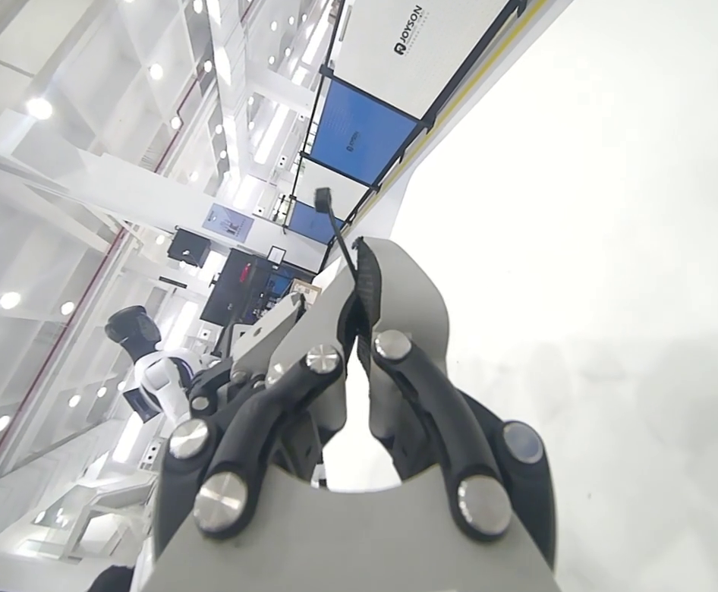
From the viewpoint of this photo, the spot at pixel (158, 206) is 4.8m away.
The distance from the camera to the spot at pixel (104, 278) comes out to 6.0m.
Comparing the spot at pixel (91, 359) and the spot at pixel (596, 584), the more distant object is the spot at pixel (91, 359).
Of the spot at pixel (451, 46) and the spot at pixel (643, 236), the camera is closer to the spot at pixel (643, 236).
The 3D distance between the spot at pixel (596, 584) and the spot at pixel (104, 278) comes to 7.4m.
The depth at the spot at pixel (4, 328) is 5.1m.
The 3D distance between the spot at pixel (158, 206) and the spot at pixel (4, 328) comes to 2.9m.
